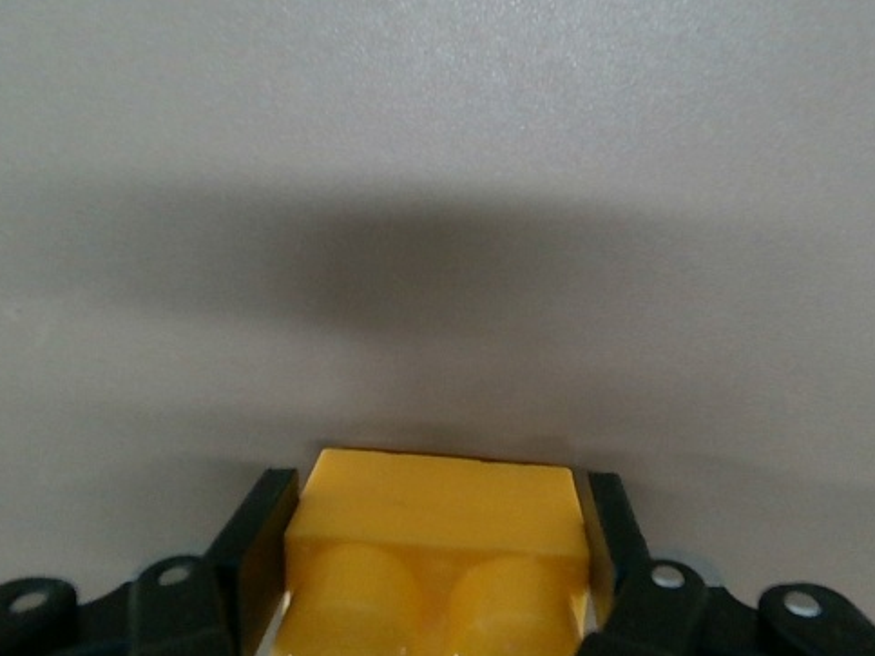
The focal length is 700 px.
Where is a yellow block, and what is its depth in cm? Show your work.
Location: (430, 560)
Edges: (287, 557), (587, 557)
Size in pixels = 587 − 287 = 300 px
Real size ≈ 5.9 cm
Distance = focal length × real size / size in pixels = 700 × 5.9 / 300 = 13.8 cm
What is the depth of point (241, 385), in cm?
17.0
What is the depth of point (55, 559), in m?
0.176
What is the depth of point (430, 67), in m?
0.160
